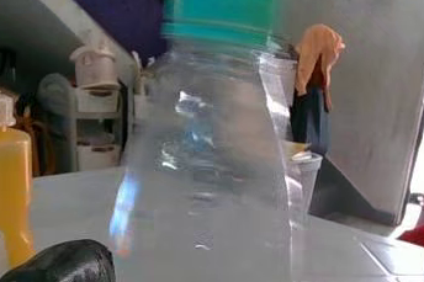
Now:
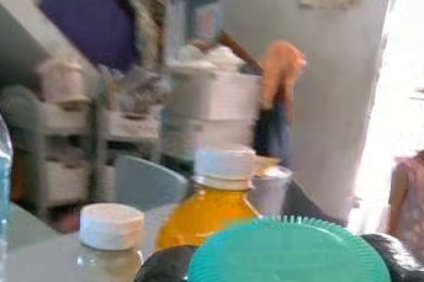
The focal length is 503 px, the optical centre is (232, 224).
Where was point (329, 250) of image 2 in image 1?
moved
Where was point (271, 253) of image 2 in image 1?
out of view
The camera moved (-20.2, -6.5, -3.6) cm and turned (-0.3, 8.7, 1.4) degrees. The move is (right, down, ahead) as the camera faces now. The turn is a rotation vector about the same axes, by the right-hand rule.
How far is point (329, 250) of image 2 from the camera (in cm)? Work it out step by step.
Same point in image 1: it moved, so can't triangulate
Depth ≈ 7.9 cm
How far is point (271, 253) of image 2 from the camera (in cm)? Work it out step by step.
Same point in image 1: out of view, so can't triangulate
Depth ≈ 7.9 cm
